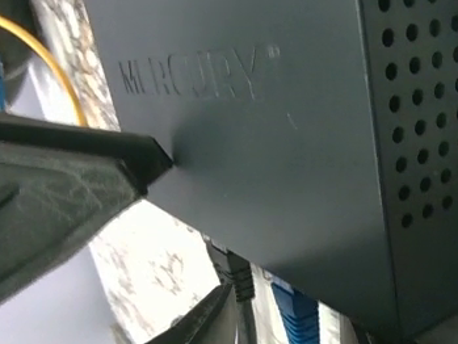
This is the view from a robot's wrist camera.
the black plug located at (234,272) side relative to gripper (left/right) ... left
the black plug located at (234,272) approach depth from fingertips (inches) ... 1.1
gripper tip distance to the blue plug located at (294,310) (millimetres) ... 5
